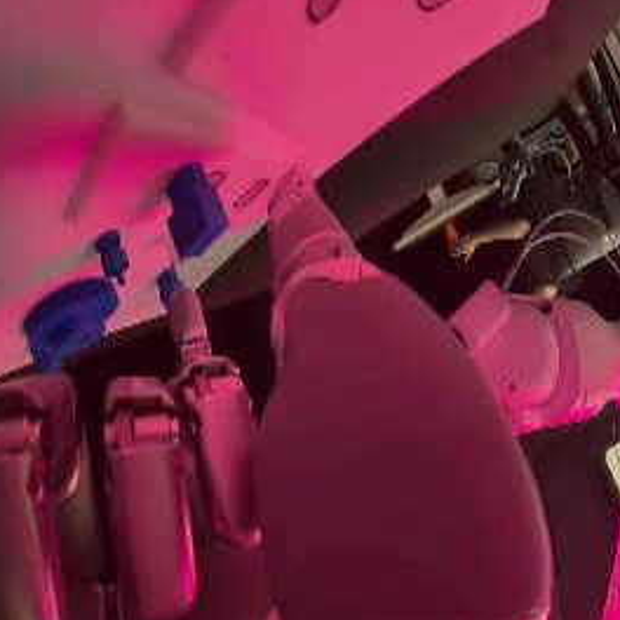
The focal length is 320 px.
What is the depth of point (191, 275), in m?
0.264
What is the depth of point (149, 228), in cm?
15.9
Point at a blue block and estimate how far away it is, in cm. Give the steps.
Position in the image: (196, 205)
Edges: (178, 170), (208, 249)
Size in the image = sqrt((208 - 178)**2 + (249 - 170)**2) = 85 px
Real size ~ 3.2 cm
Depth = focal length * real size / size in the image = 320 * 3.2 / 85 = 12.0 cm
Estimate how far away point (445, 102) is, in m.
0.194
